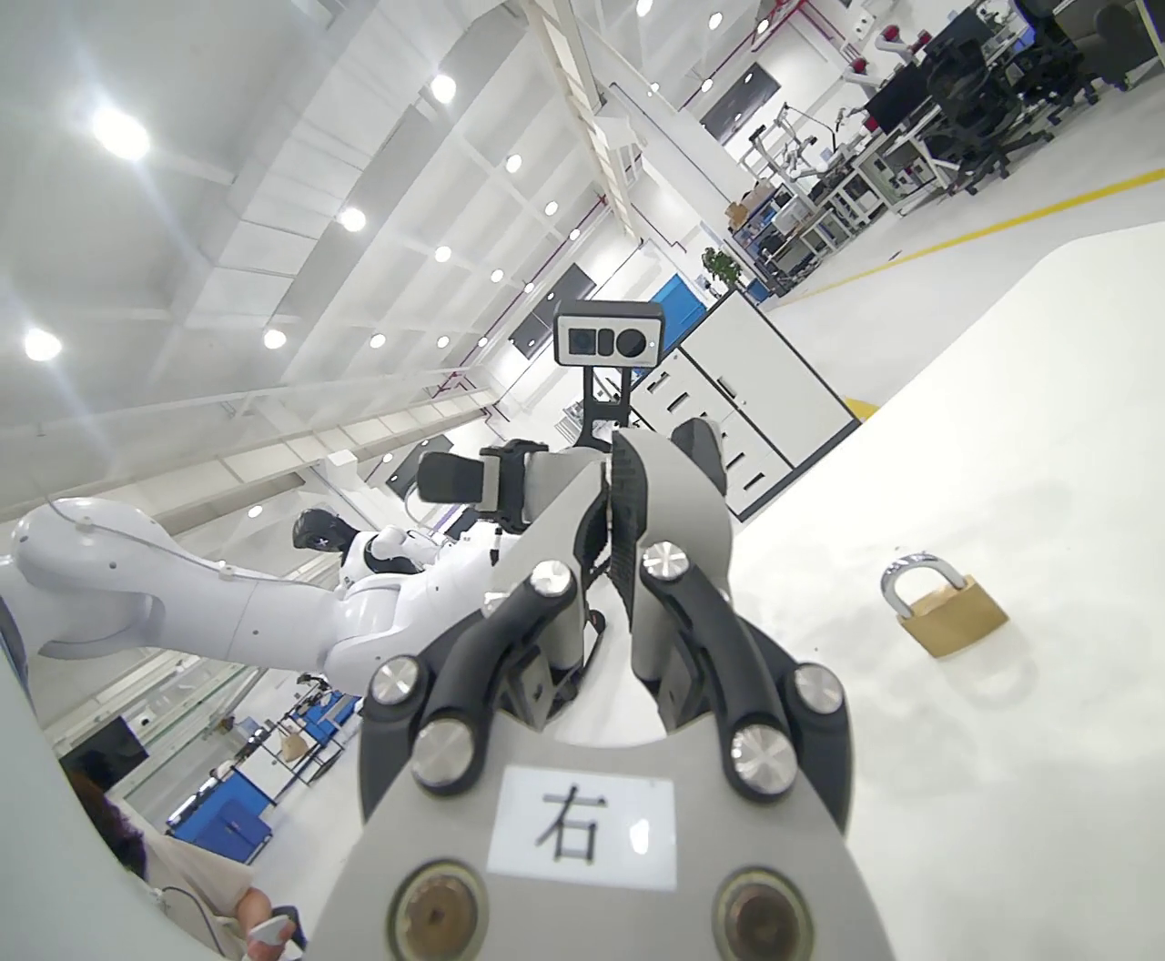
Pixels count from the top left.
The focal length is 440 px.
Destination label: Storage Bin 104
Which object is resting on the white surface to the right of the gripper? A brass-coloured padlock with a silver shackle is resting on the white surface.
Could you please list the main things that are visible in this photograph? The photograph shows a robotic gripper, a padlock, a white robot arm, a white cabinet with black edges, office chairs, desks, monitors, a green plant and ceiling lights.
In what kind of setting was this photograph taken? It was taken in a large, brightly lit indoor space that resembles a robotics laboratory or workshop.
Range to the padlock at (x=947, y=609)? approx. 8.6 inches
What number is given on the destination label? Storage Bin 104
Can I get the width of the padlock at (x=947, y=609)? approx. 1.7 inches
